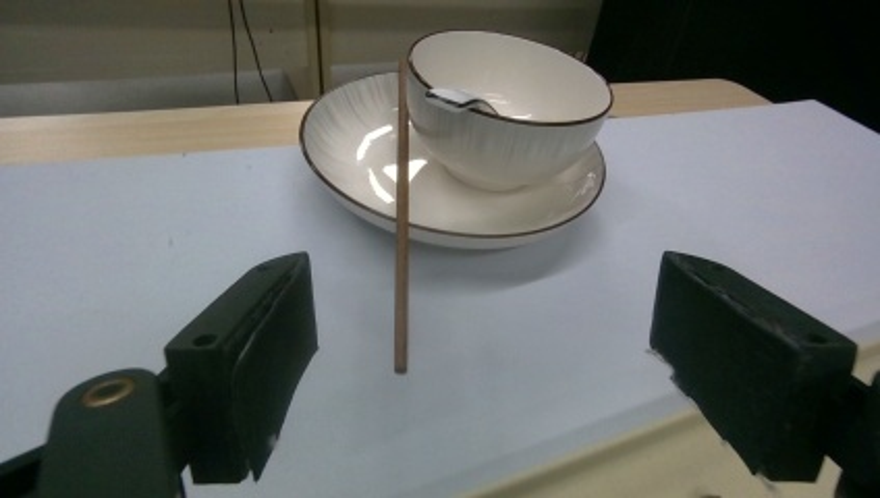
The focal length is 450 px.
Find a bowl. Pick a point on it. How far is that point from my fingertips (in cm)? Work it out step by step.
Where the fingertips would meet: at (478, 279), depth ≈ 11.4 cm
Bowl: at (509, 150), depth ≈ 21.9 cm
Forward = object depth − fingertip depth = 21.9 − 11.4 = 10.5 cm
Right of the fingertips ≈ 2.4 cm
Down from the fingertips ≈ -5.6 cm
Total distance = √(forward² + right² + down²) = √(10.5² + 2.4² + (-5.6)²) = 12.1 cm
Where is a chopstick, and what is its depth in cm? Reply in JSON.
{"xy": [401, 185], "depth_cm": 21.7}
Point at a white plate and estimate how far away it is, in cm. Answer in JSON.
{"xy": [465, 216], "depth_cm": 25.7}
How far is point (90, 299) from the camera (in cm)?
19.3
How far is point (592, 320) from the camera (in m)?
0.222
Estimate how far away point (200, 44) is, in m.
1.131
